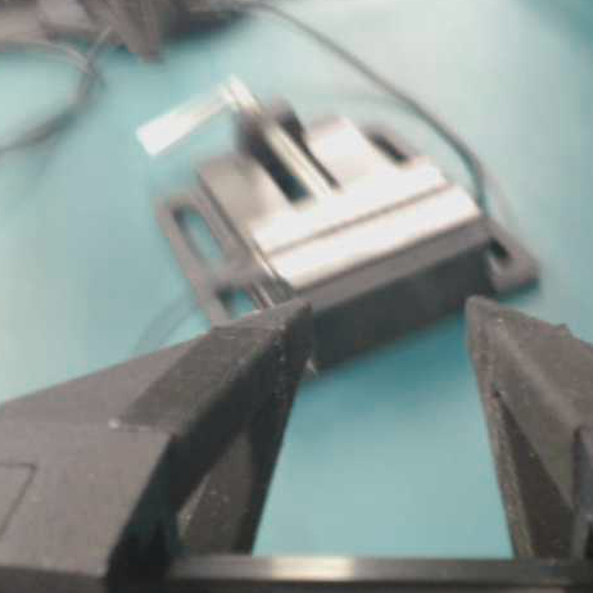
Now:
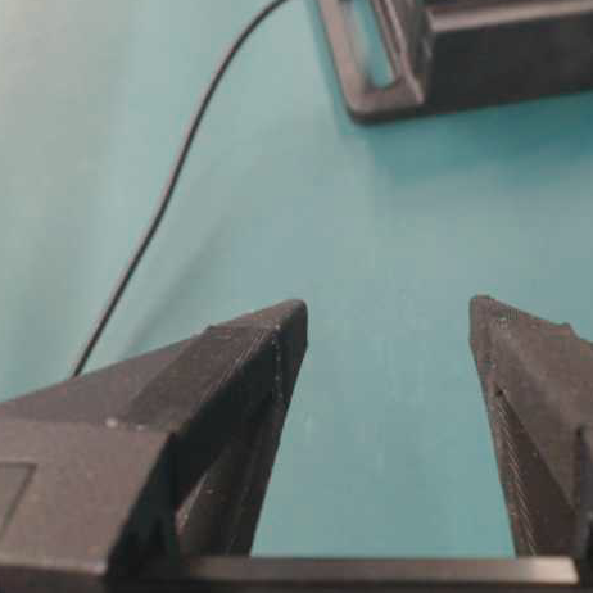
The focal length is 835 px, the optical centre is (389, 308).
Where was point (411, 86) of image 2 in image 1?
hidden
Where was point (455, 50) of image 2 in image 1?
[331, 325]
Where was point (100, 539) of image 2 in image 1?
on the gripper
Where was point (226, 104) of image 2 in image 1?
hidden
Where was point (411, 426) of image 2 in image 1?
out of view
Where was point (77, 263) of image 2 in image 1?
out of view
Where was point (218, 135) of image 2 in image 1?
hidden
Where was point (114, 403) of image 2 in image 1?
on the gripper
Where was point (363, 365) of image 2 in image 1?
out of view
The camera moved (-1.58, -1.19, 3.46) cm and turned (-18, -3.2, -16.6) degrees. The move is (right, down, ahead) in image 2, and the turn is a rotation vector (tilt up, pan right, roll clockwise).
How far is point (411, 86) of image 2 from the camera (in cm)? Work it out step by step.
Same point in image 1: hidden, so can't triangulate
Estimated depth ≈ 36.9 cm
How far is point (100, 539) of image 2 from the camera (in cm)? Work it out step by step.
Same point in image 1: it moves with the camera, so can't triangulate
Estimated depth ≈ 6.9 cm
